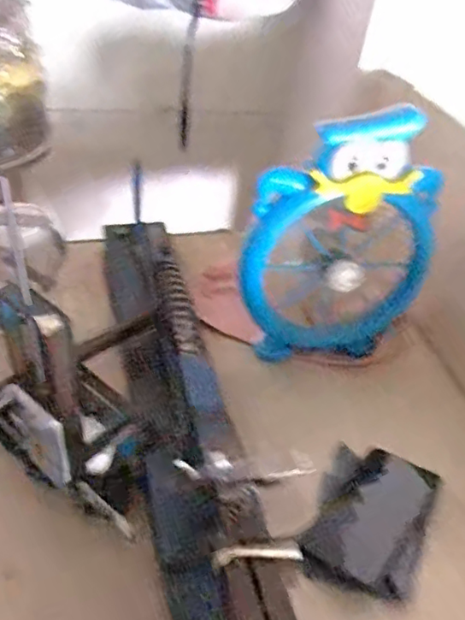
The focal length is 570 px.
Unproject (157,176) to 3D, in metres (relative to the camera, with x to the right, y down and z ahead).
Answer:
(-0.183, -0.323, 1.380)

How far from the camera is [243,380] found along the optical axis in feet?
2.527

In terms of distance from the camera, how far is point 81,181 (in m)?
1.356

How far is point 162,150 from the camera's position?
4.316 feet

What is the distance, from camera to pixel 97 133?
4.135 ft

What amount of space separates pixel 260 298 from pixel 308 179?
15.6 cm

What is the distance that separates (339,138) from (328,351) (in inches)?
11.45

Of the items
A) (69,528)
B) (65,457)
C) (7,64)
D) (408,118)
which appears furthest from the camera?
(408,118)

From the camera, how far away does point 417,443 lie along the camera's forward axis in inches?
26.93

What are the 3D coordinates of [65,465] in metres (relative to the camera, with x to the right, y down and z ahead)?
(-0.143, 0.133, 0.469)

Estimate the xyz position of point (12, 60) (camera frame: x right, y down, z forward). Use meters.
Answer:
(-0.102, -0.115, 0.258)

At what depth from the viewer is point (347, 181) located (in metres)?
0.620

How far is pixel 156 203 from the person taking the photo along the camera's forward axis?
1448mm

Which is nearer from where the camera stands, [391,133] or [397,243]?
[391,133]

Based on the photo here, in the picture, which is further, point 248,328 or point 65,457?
point 248,328

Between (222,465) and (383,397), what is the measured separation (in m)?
0.365

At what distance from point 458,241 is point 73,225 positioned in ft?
3.140

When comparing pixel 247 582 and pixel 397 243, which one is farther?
pixel 397 243

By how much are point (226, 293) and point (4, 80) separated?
0.613m

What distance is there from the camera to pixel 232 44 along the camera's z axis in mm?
1091

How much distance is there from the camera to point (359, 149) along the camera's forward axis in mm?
604

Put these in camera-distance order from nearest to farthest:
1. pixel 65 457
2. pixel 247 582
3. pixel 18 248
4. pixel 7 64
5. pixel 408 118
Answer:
pixel 7 64
pixel 247 582
pixel 65 457
pixel 408 118
pixel 18 248

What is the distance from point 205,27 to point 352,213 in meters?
0.483
